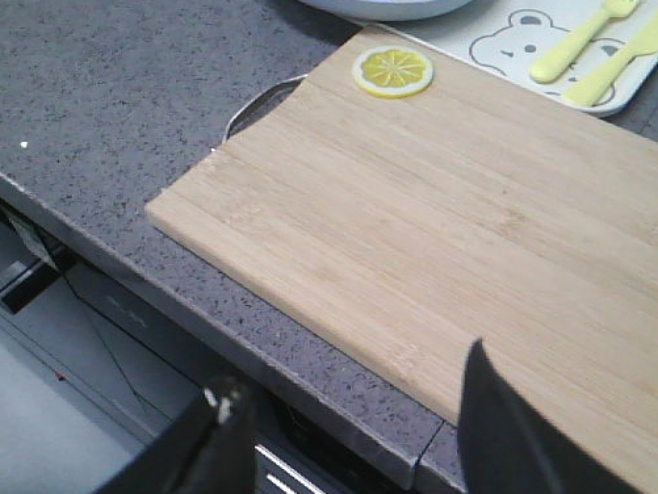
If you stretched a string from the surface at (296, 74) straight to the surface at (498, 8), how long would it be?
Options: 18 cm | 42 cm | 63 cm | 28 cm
18 cm
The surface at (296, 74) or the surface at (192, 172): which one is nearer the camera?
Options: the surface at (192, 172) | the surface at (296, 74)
the surface at (192, 172)
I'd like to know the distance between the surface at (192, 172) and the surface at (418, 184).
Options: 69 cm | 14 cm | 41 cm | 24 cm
14 cm
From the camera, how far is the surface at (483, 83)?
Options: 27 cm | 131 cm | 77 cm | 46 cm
46 cm
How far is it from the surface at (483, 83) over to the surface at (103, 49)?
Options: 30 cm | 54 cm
30 cm
